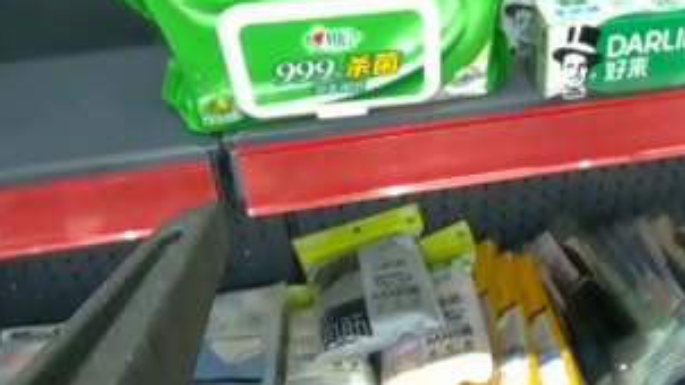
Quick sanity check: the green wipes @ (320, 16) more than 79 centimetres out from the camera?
No

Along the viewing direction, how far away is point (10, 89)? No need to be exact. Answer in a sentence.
The depth is 52 centimetres.

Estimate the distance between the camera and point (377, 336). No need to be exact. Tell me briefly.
Roughly 72 centimetres.

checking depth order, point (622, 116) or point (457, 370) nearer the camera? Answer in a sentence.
The closer one is point (622, 116).

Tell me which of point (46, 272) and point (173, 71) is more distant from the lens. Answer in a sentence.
That's point (46, 272).

